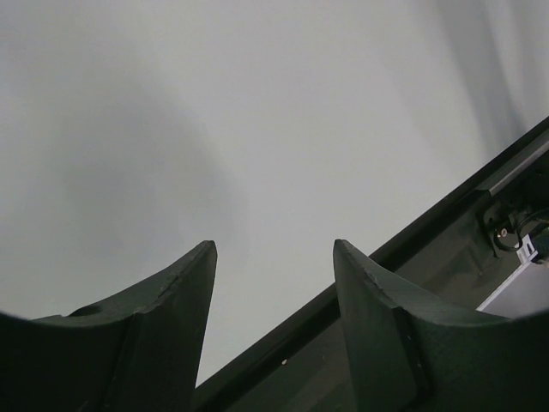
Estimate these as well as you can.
1. Estimate how far from the lens the surface at column 298, row 15 is. Measure in cm.
Approximately 29.1 centimetres.
2. Please determine how far apart the surface at column 298, row 15 and the surface at column 191, row 150 are. Measure in cm.
Approximately 15.2 centimetres.
3. Depth-wise, the surface at column 25, row 387 or the surface at column 292, row 220: which comes first?
The surface at column 25, row 387.
4. Between the surface at column 292, row 220 and the surface at column 92, row 189, what's the distance in cm?
Approximately 16.7 centimetres.
5. Say the depth of the surface at column 51, row 285. Measure in cm.
Approximately 24.3 centimetres.
6. the depth at the surface at column 450, row 175 in cm?
Approximately 38.1 centimetres.
